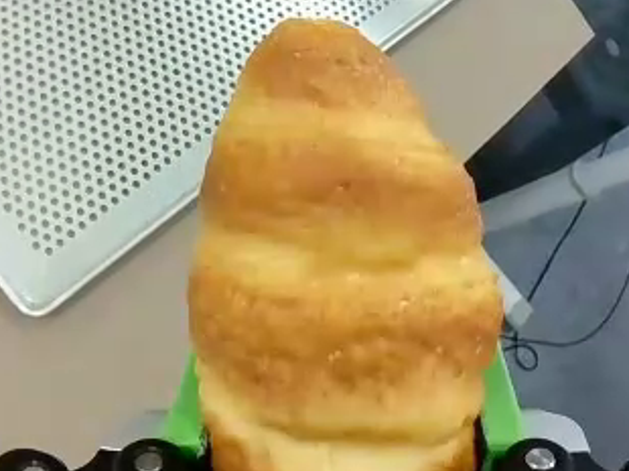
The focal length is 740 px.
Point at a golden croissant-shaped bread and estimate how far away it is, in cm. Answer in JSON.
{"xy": [345, 299], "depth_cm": 10.0}
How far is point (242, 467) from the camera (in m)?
0.100
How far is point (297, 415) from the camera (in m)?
0.097
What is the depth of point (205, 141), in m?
0.449
